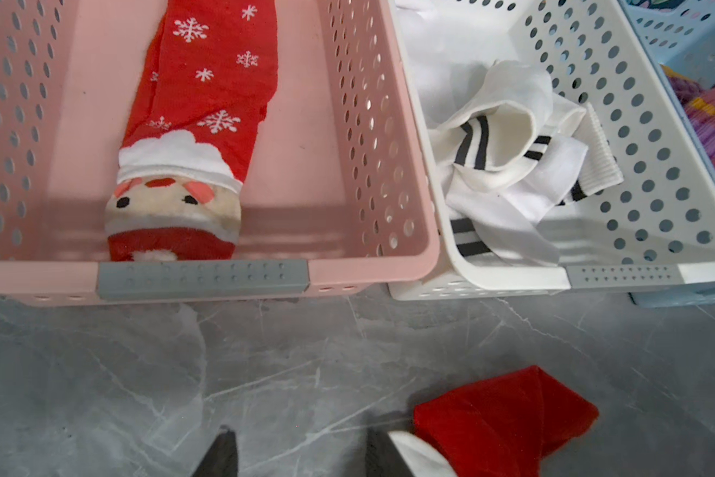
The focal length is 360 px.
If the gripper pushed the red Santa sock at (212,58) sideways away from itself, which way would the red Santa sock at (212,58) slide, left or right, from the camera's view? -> left
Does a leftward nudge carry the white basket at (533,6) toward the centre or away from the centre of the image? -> toward the centre
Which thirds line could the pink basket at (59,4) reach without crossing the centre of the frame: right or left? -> left
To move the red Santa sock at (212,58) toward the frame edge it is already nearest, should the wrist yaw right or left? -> right
